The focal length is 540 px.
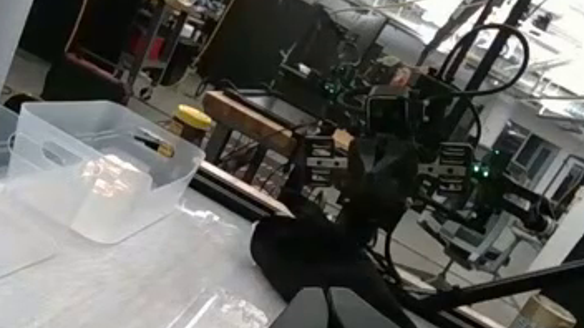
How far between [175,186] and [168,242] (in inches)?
2.66

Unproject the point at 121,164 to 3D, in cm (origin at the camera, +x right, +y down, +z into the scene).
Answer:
(-15.1, 0.1, 47.5)

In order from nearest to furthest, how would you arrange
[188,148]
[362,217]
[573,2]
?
[188,148] → [362,217] → [573,2]

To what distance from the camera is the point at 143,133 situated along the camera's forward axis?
609mm

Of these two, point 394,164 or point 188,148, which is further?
point 188,148

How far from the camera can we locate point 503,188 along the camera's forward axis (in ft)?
5.946

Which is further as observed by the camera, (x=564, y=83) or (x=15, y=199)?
(x=564, y=83)

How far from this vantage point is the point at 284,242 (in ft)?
2.083

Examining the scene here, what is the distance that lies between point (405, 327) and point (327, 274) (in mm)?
107

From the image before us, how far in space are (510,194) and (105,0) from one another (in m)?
2.971

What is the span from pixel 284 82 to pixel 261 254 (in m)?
2.563

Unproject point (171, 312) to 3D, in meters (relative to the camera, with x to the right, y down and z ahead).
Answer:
(-0.101, 0.125, 0.440)

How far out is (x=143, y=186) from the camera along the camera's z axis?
19.84 inches

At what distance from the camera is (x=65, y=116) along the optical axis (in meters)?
0.566

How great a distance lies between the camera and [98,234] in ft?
1.610

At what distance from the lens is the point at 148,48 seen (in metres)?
4.552

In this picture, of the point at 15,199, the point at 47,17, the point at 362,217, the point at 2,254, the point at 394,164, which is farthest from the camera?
the point at 47,17

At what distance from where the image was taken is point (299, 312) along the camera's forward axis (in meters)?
0.090

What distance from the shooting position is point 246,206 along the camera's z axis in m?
0.762

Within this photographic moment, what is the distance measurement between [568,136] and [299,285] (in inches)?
188.51

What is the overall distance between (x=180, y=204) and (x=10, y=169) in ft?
0.730

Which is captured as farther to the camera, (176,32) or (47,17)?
(176,32)

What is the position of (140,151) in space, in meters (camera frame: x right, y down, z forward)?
(-0.170, -0.013, 0.602)
